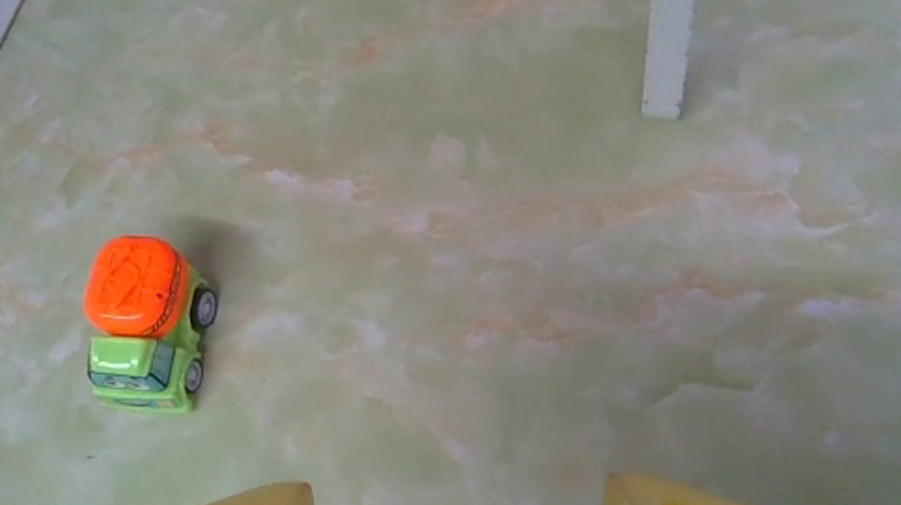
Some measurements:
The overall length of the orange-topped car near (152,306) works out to 2.0 in.
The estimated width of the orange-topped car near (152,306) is 1.4 in.
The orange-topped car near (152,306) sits 8.2 in from the camera.
